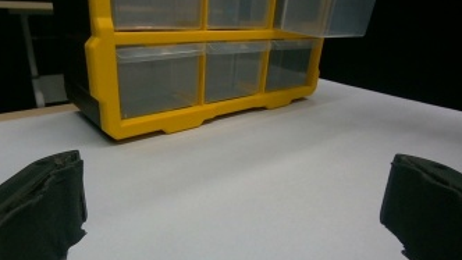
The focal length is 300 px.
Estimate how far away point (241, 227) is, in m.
0.23
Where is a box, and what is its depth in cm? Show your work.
Position in the image: (234, 57)
Opposite edges: (236, 42), (236, 96)
Apparent size = 96 - 42 = 54 px
Real size ~ 7.9 cm
Distance from the camera = focal length * real size / apparent size = 300 * 7.9 / 54 = 43.9 cm
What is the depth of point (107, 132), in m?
0.33
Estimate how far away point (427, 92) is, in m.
0.66
